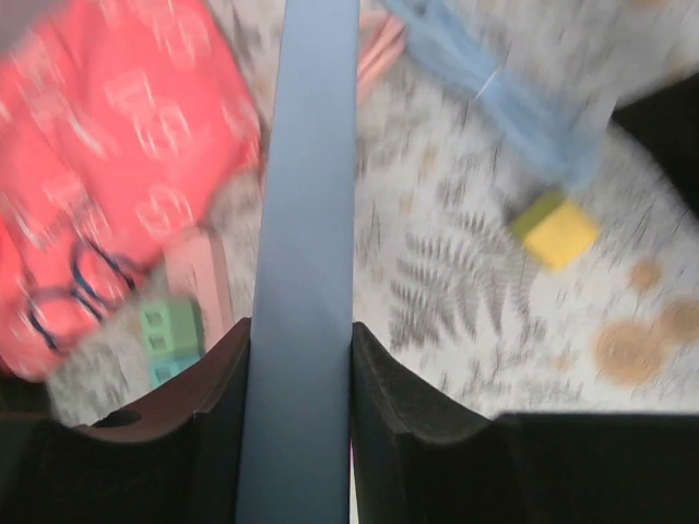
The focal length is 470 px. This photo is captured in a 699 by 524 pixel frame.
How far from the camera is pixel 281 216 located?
0.131 metres

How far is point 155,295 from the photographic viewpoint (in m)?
0.410

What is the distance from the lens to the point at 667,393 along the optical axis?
336 mm

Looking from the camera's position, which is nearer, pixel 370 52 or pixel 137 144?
pixel 137 144

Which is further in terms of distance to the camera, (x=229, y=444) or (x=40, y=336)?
(x=40, y=336)

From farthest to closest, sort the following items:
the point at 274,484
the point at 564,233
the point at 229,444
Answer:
1. the point at 564,233
2. the point at 274,484
3. the point at 229,444

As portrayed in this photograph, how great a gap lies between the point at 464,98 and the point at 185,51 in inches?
8.51

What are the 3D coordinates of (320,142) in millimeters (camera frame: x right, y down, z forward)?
(-9, -35, 140)

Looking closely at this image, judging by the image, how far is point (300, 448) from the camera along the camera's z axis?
10.9 cm

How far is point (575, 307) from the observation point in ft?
1.143

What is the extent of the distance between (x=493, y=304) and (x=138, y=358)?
30.9 centimetres

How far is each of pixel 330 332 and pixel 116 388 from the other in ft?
1.231

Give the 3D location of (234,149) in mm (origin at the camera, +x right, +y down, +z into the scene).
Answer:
(-89, -86, 354)

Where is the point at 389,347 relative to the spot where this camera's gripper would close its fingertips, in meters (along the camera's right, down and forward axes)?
(0.045, 0.047, 0.223)

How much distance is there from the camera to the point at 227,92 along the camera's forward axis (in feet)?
1.156

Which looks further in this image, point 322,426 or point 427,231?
point 427,231

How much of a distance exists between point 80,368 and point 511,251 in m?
0.395

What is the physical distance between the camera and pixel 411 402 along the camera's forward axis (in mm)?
83

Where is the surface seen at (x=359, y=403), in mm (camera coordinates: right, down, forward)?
(2, 30, 101)

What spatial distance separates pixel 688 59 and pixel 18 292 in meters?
0.545

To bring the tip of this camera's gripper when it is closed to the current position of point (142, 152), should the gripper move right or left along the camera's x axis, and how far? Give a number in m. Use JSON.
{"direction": "left", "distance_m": 0.141}

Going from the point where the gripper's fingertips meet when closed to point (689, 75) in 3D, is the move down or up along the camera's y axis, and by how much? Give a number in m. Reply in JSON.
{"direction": "up", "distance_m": 0.091}

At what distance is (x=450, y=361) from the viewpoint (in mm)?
363

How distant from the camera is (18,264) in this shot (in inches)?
15.13

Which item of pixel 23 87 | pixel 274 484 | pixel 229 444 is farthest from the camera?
pixel 23 87

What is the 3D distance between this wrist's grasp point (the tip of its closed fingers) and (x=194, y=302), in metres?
0.235

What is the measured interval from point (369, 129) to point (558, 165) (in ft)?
0.469
